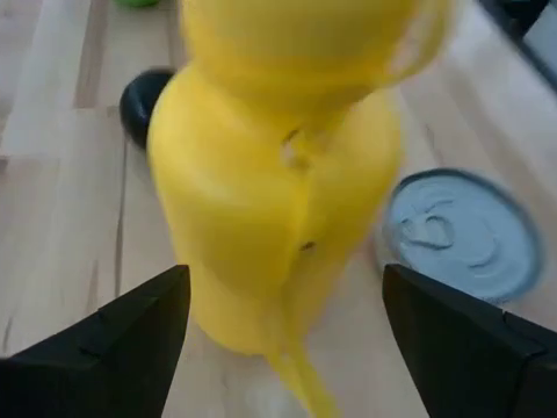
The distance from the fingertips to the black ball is 17.2 cm.
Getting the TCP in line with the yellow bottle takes 0.5 cm left and 4.1 cm up.
